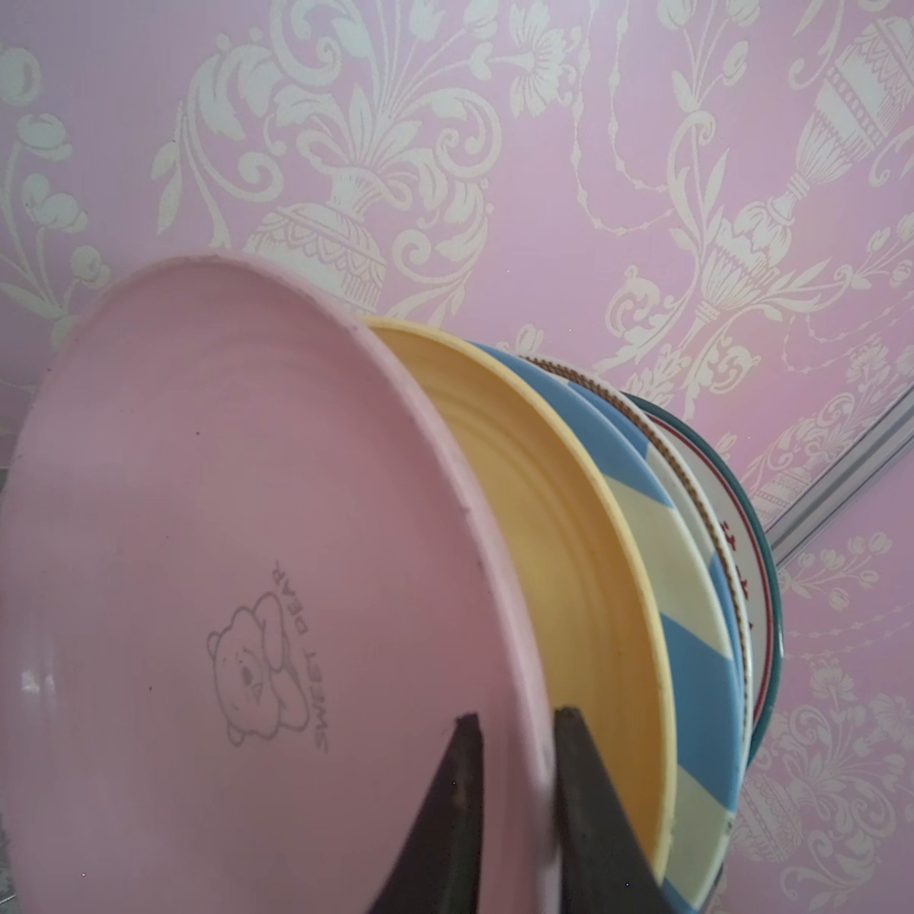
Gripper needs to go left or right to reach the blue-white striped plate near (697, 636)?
Right.
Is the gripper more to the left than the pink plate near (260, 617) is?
No.
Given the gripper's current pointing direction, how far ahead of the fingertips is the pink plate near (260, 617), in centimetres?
About 3.7 centimetres.
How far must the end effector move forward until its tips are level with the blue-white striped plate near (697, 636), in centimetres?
About 4.8 centimetres.
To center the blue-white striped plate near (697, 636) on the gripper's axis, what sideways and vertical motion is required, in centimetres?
Right 5.4 centimetres and down 2.6 centimetres.
